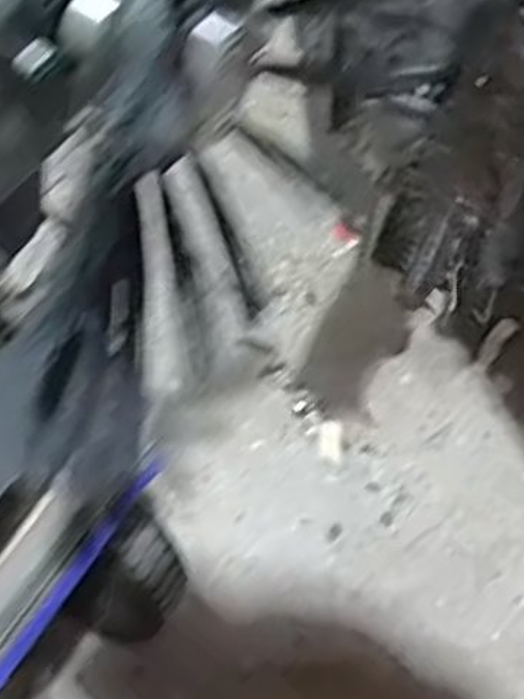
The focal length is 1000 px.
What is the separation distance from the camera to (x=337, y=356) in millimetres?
809

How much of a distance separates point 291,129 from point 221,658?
1.432 feet

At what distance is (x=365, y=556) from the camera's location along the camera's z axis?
2.476 ft

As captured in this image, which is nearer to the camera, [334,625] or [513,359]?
[334,625]

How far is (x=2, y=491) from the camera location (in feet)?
1.143

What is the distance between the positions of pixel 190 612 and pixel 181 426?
0.454ft

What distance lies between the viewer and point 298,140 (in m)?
0.858

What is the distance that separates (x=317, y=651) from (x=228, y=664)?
0.065 meters

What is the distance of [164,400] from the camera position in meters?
0.769

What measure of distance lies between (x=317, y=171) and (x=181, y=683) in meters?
0.427

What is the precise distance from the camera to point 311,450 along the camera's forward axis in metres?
0.778

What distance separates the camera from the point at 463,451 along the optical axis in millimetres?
785

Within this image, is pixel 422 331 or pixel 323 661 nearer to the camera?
pixel 323 661

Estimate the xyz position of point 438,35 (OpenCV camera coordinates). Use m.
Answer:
(0.127, -0.226, 0.719)

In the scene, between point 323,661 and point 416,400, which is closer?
point 323,661

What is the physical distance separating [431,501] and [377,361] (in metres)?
0.117

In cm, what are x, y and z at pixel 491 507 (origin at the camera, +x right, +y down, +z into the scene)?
(17.1, 11.8, 77.2)

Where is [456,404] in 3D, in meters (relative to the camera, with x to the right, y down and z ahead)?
(0.151, 0.043, 0.797)

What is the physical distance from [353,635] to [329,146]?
399 mm

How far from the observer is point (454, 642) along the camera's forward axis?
2.418 ft

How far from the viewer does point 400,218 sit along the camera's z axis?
1.731 feet
